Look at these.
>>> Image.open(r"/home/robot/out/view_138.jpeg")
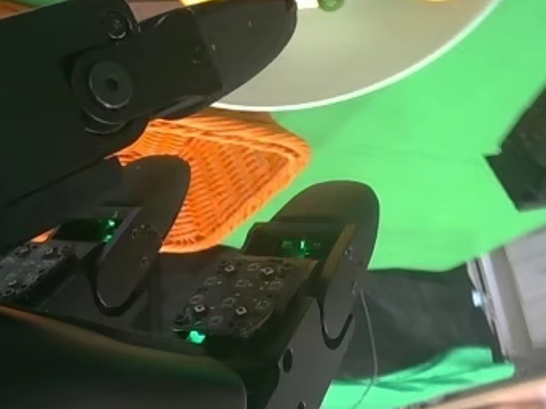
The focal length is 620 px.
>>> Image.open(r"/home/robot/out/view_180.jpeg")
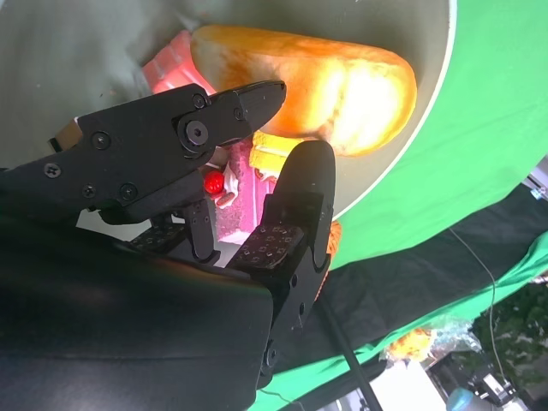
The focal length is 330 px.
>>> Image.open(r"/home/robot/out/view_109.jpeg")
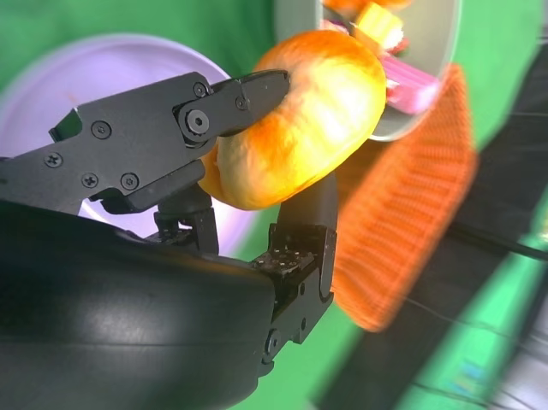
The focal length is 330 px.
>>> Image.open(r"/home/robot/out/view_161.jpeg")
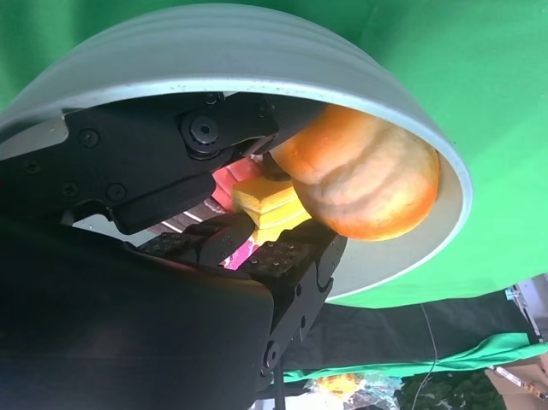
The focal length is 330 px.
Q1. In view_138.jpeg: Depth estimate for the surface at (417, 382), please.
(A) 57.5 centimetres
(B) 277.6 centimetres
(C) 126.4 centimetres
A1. C

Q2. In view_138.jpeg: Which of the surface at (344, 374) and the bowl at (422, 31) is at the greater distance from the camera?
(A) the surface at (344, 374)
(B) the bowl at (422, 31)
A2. A

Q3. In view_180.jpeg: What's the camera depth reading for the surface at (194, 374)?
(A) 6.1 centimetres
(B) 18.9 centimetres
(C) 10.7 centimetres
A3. A

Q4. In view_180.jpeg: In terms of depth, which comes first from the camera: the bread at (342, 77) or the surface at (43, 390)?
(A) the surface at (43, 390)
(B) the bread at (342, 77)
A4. A

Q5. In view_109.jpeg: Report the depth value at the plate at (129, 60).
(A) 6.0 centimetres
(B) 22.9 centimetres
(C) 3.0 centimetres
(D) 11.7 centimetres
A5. B

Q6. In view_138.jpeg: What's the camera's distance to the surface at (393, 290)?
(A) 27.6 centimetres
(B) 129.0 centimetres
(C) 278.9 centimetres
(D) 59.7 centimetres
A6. B

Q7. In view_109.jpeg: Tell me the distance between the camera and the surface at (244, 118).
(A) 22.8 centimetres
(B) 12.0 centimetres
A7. B

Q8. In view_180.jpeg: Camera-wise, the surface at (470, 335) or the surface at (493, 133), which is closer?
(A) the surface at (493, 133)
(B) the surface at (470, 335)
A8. A

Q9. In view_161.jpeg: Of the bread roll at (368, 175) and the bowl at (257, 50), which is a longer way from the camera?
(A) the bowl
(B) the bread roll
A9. B

